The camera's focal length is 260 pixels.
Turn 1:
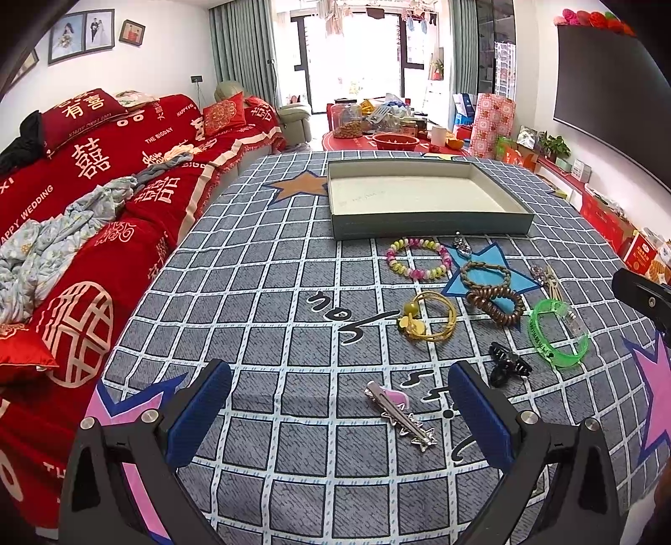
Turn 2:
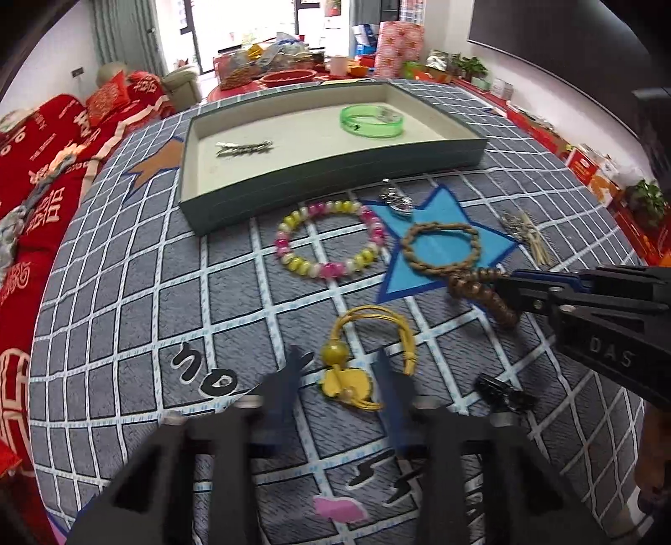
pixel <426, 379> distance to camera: 12.2 cm
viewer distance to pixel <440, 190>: 20.2 cm
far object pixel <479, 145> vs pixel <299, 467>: Pixel <479, 145>
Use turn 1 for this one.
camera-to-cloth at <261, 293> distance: 25.0 cm
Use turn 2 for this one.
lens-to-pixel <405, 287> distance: 15.1 cm
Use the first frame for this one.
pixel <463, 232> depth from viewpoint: 30.2 cm
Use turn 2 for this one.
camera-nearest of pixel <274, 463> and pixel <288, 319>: Pixel <274, 463>
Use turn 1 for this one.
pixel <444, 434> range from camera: 14.3 cm
